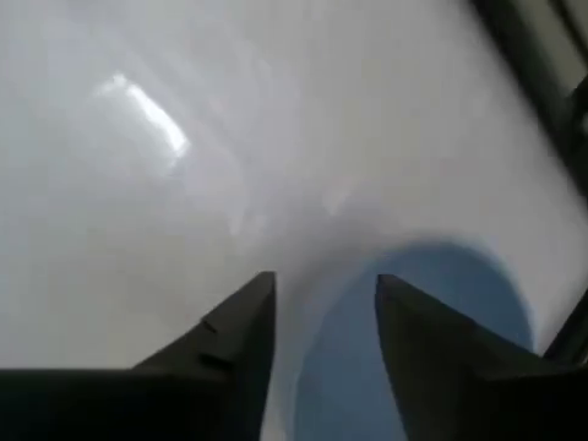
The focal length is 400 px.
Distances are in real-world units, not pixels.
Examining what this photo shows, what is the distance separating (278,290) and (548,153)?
8.51 inches

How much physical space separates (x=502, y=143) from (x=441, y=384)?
0.24 m

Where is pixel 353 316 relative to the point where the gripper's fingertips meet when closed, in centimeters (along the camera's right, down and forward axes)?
(2.6, 3.7, 12.4)

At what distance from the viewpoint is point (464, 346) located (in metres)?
0.07

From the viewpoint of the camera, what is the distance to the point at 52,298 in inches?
6.89

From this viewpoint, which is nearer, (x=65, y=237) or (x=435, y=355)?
(x=435, y=355)

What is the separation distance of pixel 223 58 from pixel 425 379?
0.627 feet

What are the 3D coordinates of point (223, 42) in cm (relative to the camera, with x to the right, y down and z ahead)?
(-3.8, -9.6, 21.3)

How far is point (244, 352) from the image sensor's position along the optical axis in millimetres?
66

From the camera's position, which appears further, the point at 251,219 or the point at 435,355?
the point at 251,219

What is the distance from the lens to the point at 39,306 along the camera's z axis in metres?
0.17

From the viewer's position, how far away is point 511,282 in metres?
0.27

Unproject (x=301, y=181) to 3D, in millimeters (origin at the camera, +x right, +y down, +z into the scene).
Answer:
(4, -22, 223)

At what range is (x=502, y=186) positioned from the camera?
0.27 meters

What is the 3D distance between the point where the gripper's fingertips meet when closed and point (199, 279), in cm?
10.6

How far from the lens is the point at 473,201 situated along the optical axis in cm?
25.9

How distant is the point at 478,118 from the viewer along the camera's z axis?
0.869 ft

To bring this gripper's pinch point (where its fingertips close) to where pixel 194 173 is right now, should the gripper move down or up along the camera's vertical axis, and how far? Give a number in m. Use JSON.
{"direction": "up", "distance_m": 0.043}

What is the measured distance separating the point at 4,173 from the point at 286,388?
172 mm

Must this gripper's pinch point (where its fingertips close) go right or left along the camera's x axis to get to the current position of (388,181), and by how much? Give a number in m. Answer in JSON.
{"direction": "right", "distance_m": 0.049}

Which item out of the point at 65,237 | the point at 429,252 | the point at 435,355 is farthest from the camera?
the point at 429,252

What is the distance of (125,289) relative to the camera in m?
0.19

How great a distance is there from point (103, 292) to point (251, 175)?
0.09 metres

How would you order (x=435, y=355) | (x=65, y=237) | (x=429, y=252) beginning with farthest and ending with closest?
1. (x=429, y=252)
2. (x=65, y=237)
3. (x=435, y=355)

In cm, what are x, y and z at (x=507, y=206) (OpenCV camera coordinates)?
(14.2, -0.9, 26.6)

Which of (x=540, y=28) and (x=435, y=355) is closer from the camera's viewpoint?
(x=435, y=355)

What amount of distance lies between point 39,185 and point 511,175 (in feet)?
0.91
